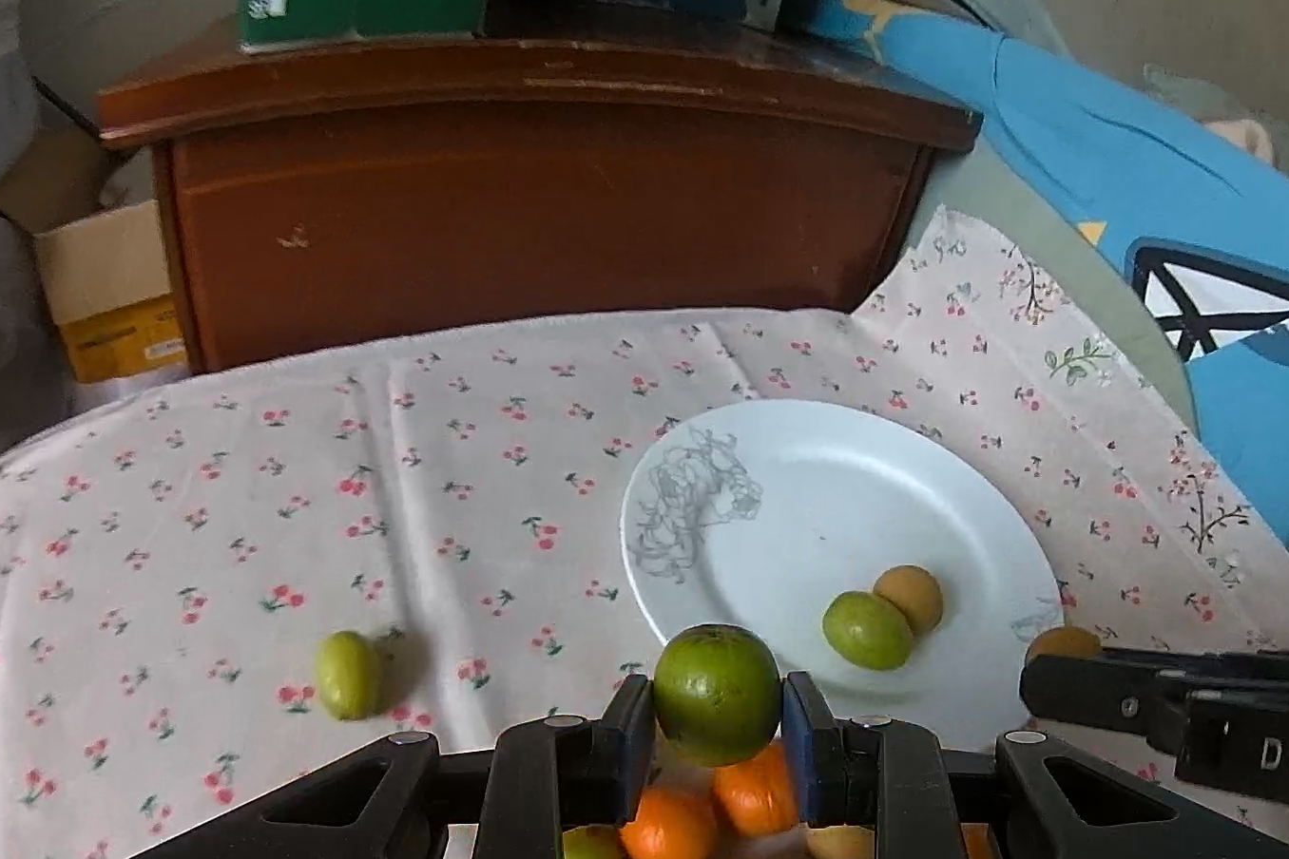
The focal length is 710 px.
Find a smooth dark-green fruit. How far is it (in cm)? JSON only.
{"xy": [716, 695], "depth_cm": 14.1}
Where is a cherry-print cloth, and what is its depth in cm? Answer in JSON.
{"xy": [201, 529], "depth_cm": 24.8}
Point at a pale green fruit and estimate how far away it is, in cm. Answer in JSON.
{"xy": [348, 674], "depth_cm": 21.0}
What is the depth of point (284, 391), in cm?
31.1
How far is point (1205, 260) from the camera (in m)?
0.284
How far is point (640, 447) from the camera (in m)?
0.345
